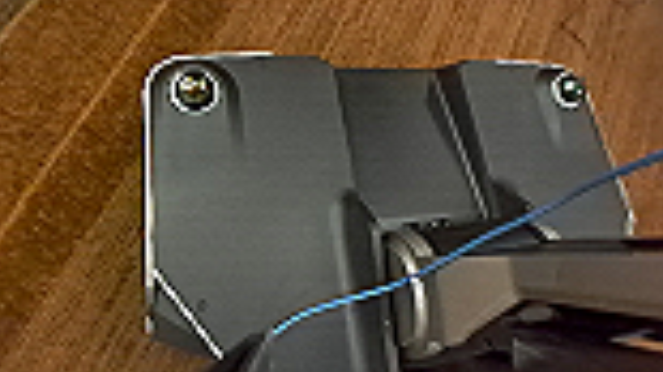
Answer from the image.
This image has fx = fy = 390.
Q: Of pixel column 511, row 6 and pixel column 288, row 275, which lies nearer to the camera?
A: pixel column 288, row 275
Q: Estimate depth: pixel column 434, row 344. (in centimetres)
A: approximately 34.5 centimeters
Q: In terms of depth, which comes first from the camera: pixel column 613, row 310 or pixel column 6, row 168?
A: pixel column 613, row 310
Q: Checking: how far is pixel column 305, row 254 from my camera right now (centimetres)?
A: approximately 43.0 centimeters
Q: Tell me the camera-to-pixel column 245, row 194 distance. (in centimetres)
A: approximately 43.2 centimeters
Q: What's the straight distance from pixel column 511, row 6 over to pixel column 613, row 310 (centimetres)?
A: approximately 98.8 centimeters
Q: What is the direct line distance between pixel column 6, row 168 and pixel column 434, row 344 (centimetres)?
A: approximately 69.3 centimeters
